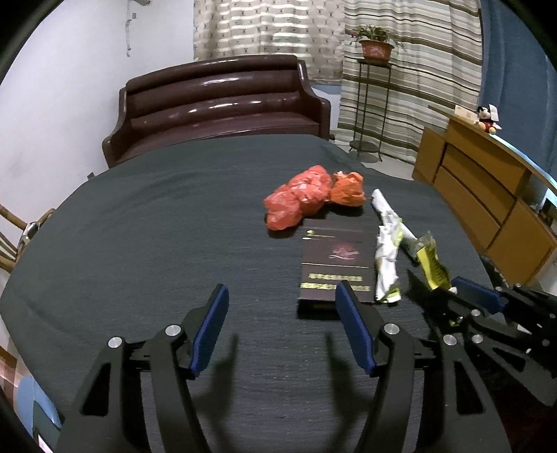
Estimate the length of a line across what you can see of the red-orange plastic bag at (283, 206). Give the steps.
True span: about 3.3 cm
Endpoints: (267, 209), (300, 204)
Span in the image = sqrt((300 - 267)^2 + (209 - 204)^2) = 33 px
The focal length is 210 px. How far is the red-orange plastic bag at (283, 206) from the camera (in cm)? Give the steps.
Distance = focal length * true span / span in the image = 210 * 3.3 / 33 = 21.0 cm
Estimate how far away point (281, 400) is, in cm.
9.7
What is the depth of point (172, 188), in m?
0.270
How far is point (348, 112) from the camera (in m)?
1.711
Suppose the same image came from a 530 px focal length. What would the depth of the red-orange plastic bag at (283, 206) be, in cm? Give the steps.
Distance = focal length * true span / span in the image = 530 * 3.3 / 33 = 53.0 cm
